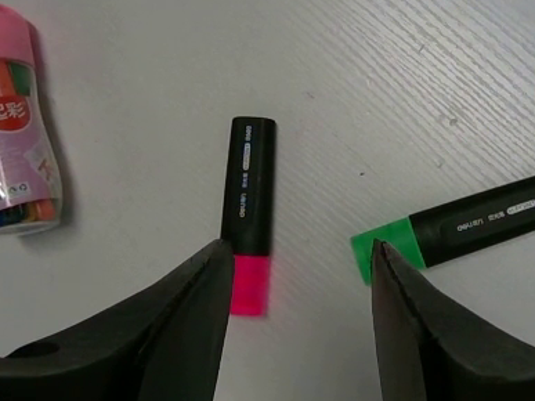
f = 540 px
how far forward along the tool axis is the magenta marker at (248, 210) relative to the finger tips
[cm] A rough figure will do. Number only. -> 9
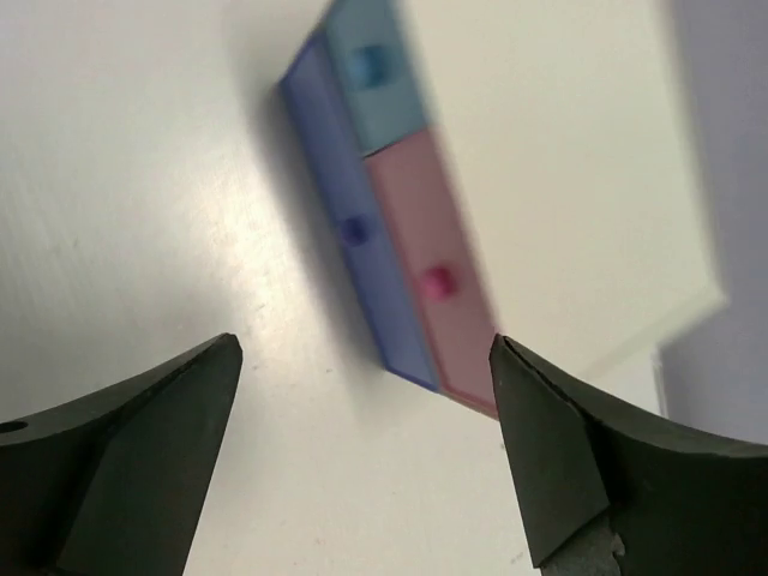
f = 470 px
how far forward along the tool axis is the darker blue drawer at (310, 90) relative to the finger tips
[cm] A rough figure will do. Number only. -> 19
